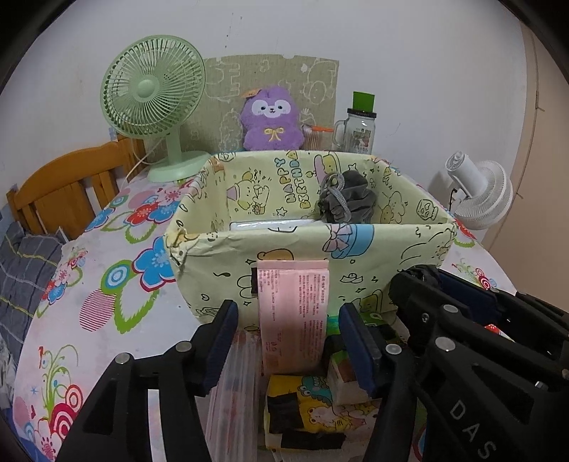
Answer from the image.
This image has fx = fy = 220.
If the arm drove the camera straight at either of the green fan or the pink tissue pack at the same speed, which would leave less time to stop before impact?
the pink tissue pack
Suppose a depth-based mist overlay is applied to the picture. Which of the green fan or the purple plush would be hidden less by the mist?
the green fan
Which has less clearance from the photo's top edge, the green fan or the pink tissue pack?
the green fan
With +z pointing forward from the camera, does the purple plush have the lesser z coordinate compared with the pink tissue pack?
no
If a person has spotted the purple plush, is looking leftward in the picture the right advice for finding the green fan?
yes
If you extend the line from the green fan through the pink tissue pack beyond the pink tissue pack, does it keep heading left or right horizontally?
right
